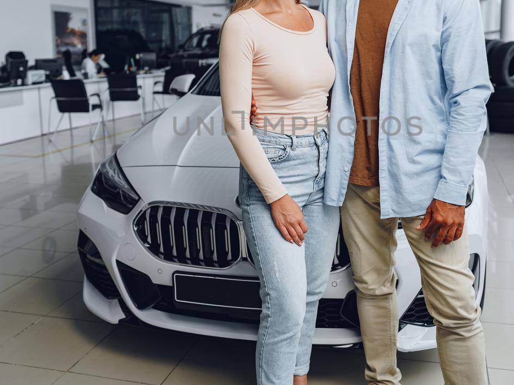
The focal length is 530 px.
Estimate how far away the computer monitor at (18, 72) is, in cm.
678.9
